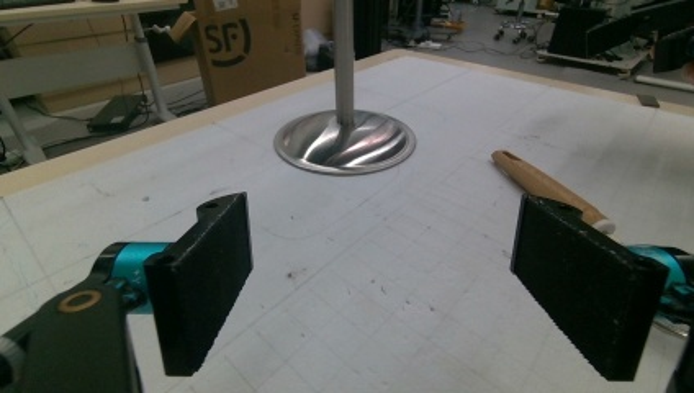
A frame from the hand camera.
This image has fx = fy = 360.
Q: Estimate the camera's range to the point at [400, 364].
A: about 17.9 cm
Q: Which lies at a shorter distance from the camera: the point at [344, 377] or the point at [637, 133]?
A: the point at [344, 377]
Q: How much farther into the scene does the point at [454, 63] lie than the point at [53, 254]?
A: about 41.1 cm
Q: Find which of the point at [331, 290] and the point at [657, 103] lies farther from the camera.
A: the point at [657, 103]
Q: Give an estimate of the distance between the point at [344, 377] and the point at [53, 254].
A: about 21.5 cm
